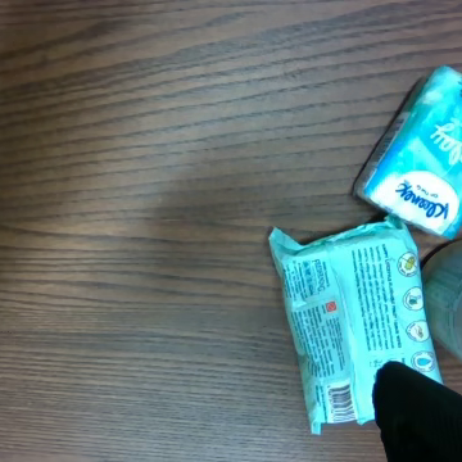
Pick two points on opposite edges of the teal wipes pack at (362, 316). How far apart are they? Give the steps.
Actual span ≈ 7.0 cm
Edges: (291, 332), (423, 304)
Span in the image = sqrt((423 - 291)^2 + (332 - 304)^2) = 135 px
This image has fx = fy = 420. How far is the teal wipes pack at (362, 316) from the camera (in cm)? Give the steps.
Distance from the camera = focal length * actual span / span in the image = 420 * 7.0 / 135 = 21.8 cm
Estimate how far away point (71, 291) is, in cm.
26.9
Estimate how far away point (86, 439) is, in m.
0.281
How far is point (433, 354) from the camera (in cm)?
22.4
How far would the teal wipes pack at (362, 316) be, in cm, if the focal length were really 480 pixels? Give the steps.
Distance from the camera = focal length * actual span / span in the image = 480 * 7.0 / 135 = 24.9 cm
